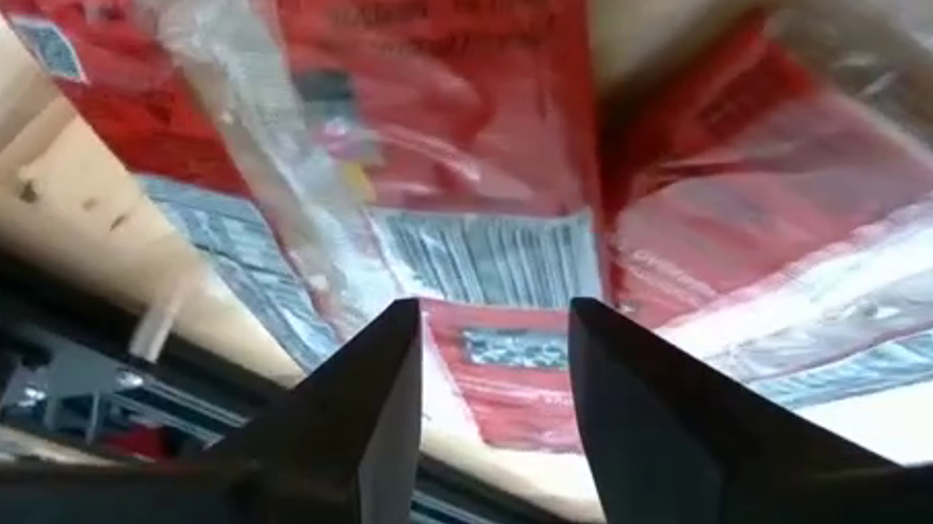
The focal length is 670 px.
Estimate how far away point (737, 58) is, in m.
0.091
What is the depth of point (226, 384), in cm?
27.4
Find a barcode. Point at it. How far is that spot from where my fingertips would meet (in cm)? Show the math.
Where the fingertips would meet: pixel (509, 321), depth ≈ 10.9 cm
Barcode: pixel (477, 258), depth ≈ 12.5 cm
Forward = object depth − fingertip depth = 12.5 − 10.9 = 1.6 cm
Right of the fingertips ≈ -0.4 cm
Down from the fingertips ≈ -0.9 cm
Distance = √(forward² + right² + down²) = √(1.6² + (-0.4)² + (-0.9)²) = 1.9 cm
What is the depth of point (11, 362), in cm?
22.8
